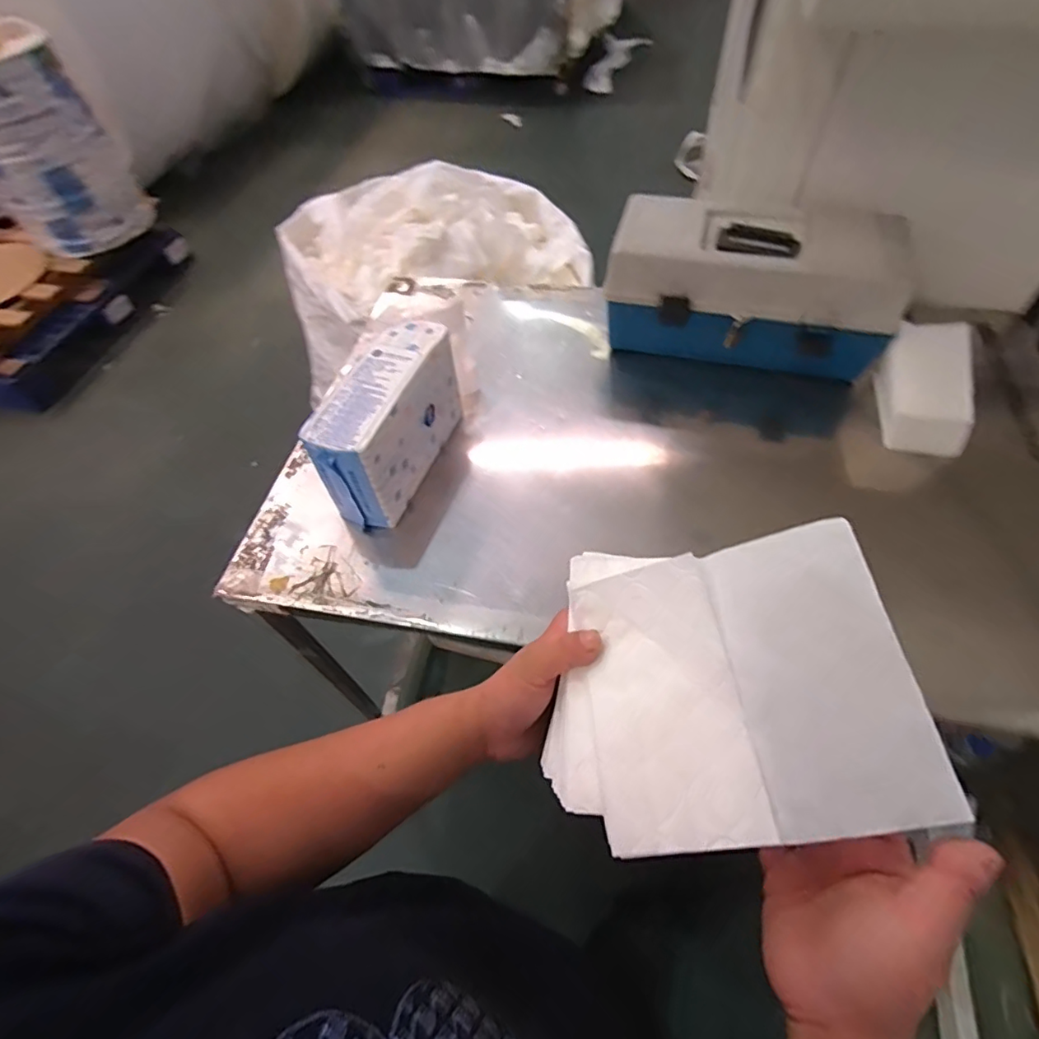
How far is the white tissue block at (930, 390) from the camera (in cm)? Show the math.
Edge pixels: (925, 324), (925, 456)
True span: about 18.4 cm
Span in pixels = 456 - 324 = 132 px
Focal length: about 540 px
Distance from the camera = focal length * true span / span in pixels = 540 * 18.4 / 132 = 75.3 cm
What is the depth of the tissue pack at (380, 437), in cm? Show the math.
Edge pixels: (447, 328), (337, 510)
True span: about 29.4 cm
Span in pixels = sqrt((447 - 337)^2 + (510 - 328)^2) = 213 px
Distance from the camera = focal length * true span / span in pixels = 540 * 29.4 / 213 = 74.5 cm
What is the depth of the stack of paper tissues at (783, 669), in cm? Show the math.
Edge pixels: (542, 757), (950, 759)
True span: about 23.4 cm
Span in pixels = sqrt((950 - 542)^2 + (759 - 757)^2) = 408 px
Distance from the camera = focal length * true span / span in pixels = 540 * 23.4 / 408 = 31.0 cm
